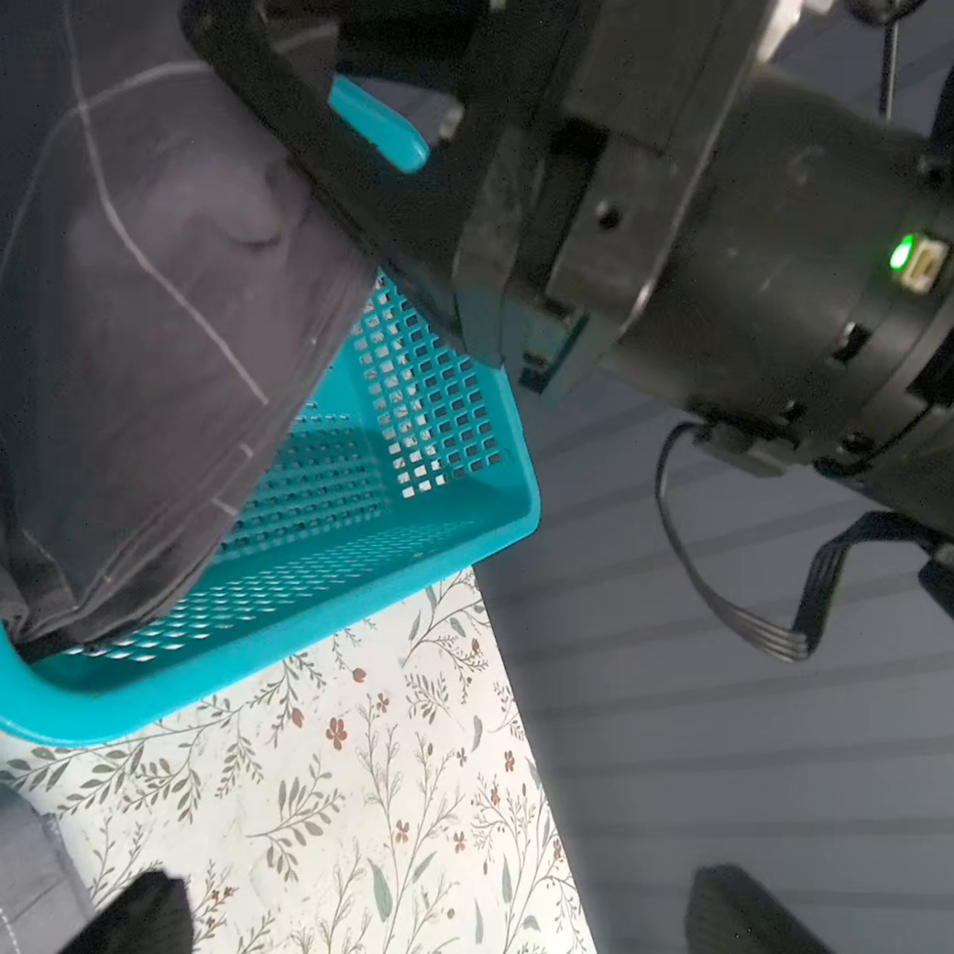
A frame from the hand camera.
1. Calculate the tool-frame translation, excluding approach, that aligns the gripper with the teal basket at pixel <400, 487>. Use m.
In the gripper's frame, pointing the fingers straight at the teal basket at pixel <400, 487> calls for a shift of 0.022 metres left and 0.074 metres down.
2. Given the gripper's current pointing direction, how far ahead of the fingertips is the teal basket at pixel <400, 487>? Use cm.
To be level with the teal basket at pixel <400, 487>, the gripper must still advance 34.5 centimetres.
